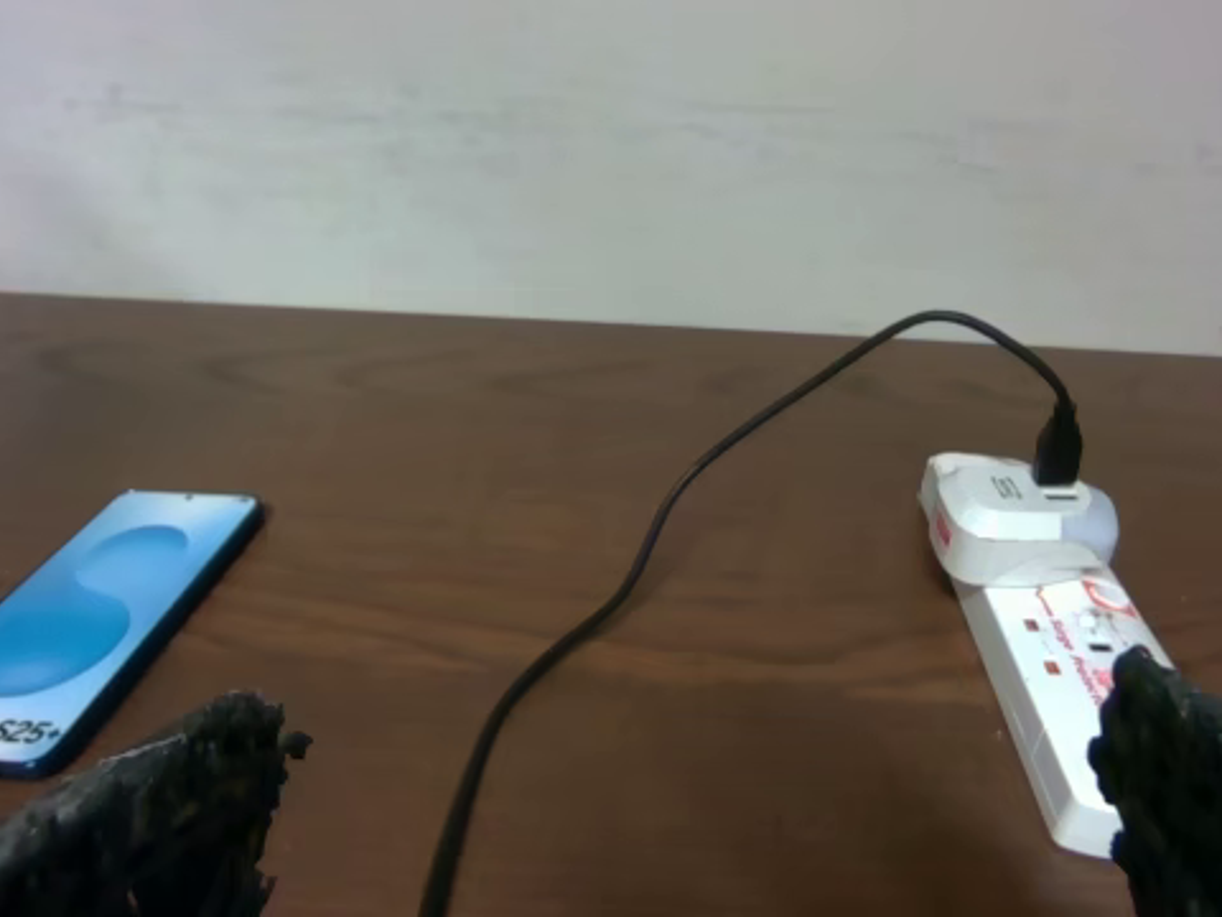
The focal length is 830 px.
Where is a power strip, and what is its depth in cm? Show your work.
Pixel: (1024, 538)
Edges: (988, 669), (1134, 609)
Size in the image = sqrt((1134 - 988)^2 + (669 - 609)^2) = 158 px
Actual size ≈ 6.4 cm
Distance = focal length * actual size / size in the image = 830 * 6.4 / 158 = 33.6 cm
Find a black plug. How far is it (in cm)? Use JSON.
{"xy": [1060, 444], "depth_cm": 34.5}
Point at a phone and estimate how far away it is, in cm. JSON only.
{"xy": [1, 709], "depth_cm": 28.7}
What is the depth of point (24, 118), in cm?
56.8
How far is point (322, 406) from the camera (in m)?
0.50
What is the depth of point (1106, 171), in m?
0.55
